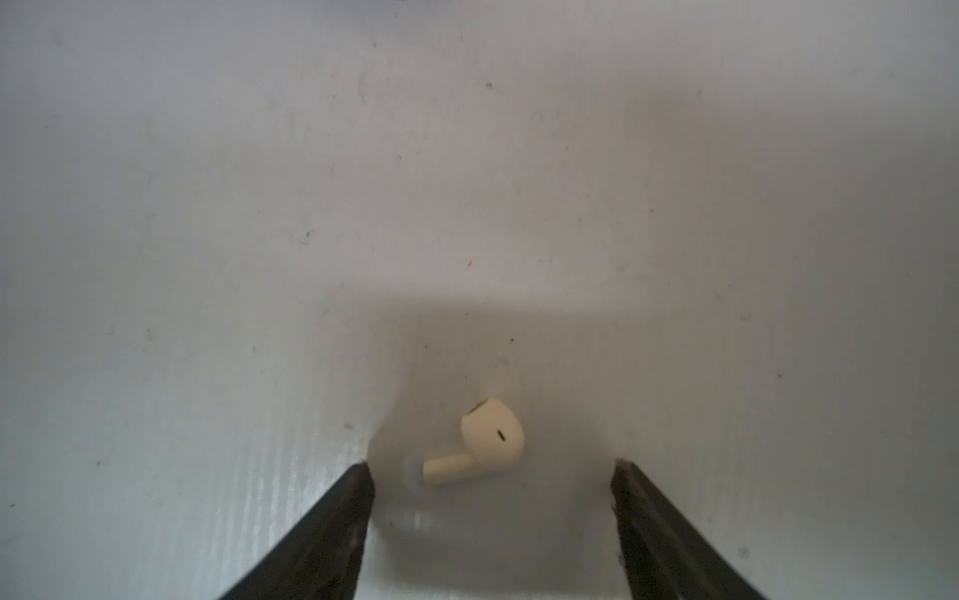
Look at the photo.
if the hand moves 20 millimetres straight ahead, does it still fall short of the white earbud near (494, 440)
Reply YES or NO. NO.
